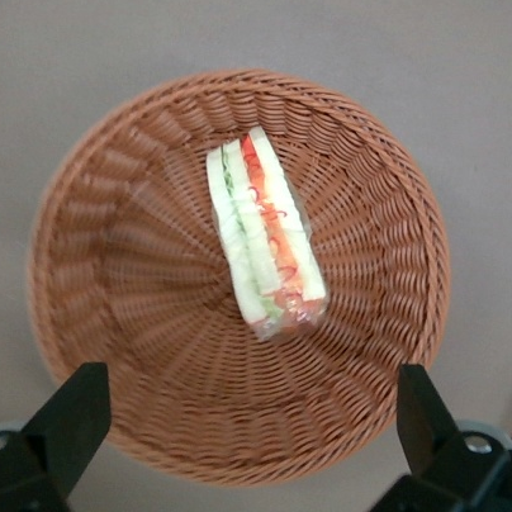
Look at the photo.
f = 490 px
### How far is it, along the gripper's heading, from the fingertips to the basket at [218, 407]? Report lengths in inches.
8.0 in

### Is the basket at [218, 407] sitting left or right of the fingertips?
left

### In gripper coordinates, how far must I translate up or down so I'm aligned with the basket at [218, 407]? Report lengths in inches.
down by 5.3 in

